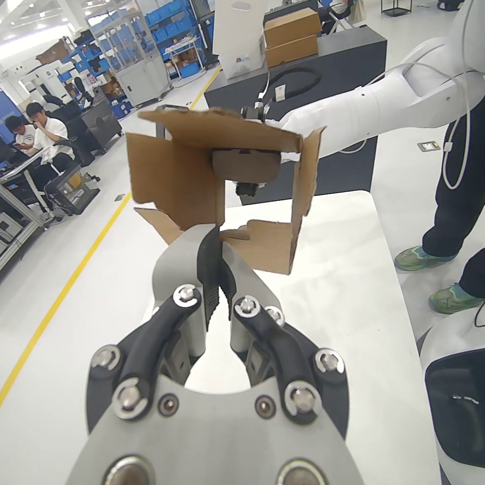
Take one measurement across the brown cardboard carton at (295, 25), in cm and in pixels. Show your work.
Actual size ≈ 20.8 cm
Edge pixels: (265, 35), (318, 18)
Size in the image = √((318 − 265)² + (35 − 18)²) = 56 px
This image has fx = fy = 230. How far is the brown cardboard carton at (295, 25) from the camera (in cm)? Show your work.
Distance from the camera = focal length × actual size ÷ size in the image = 230 × 20.8 ÷ 56 = 85.4 cm
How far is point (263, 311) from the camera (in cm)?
8.5
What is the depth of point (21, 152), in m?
2.46
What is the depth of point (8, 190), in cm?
247.3
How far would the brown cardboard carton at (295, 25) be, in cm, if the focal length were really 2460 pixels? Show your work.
Distance from the camera = focal length × actual size ÷ size in the image = 2460 × 20.8 ÷ 56 = 913.7 cm
